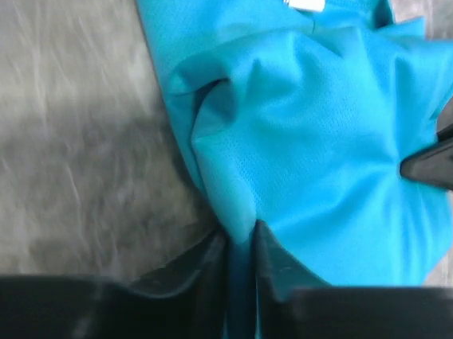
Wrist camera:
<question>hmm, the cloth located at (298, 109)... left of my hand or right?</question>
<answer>Right.</answer>
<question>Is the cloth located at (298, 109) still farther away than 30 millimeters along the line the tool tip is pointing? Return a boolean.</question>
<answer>True</answer>
